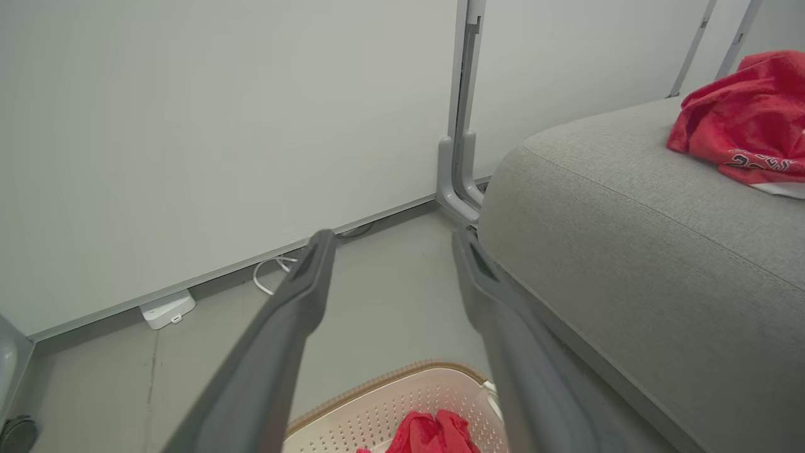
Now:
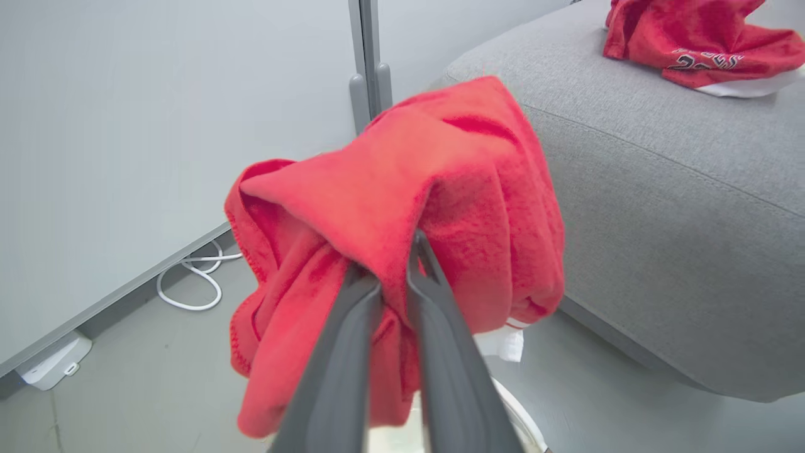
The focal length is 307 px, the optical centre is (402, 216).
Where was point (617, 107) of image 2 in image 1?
[669, 191]
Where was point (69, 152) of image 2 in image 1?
[236, 157]
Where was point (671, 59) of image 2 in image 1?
[727, 157]
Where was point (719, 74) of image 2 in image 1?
[773, 175]
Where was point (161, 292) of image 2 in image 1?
[255, 278]
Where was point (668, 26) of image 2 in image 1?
[728, 128]
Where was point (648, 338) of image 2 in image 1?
[686, 419]
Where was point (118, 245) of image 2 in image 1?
[242, 231]
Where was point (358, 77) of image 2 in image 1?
[448, 138]
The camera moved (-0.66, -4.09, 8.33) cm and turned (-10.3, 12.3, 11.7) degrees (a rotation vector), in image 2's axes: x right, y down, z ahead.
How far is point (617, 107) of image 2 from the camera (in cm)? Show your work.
Same point in image 1: (669, 191)
Lens distortion: too large to triangulate
Depth by eye ≈ 31.5 cm
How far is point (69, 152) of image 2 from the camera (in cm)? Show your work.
Same point in image 1: (236, 157)
Lens distortion: too large to triangulate
Depth by eye ≈ 37.2 cm
